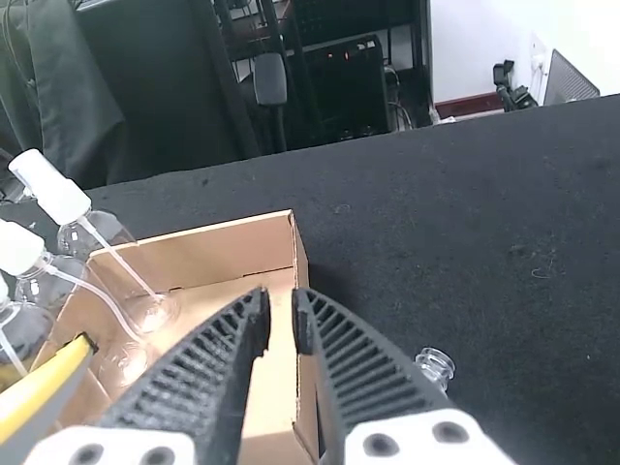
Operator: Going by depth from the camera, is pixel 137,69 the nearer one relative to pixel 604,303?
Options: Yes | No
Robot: No
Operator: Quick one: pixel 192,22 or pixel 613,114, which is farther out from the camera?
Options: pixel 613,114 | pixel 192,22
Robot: pixel 192,22
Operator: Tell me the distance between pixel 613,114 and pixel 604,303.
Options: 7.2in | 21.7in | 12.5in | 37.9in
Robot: 7.2in
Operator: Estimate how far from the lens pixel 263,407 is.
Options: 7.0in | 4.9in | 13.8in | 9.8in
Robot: 9.8in
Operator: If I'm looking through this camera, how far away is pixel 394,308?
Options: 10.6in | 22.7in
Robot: 10.6in
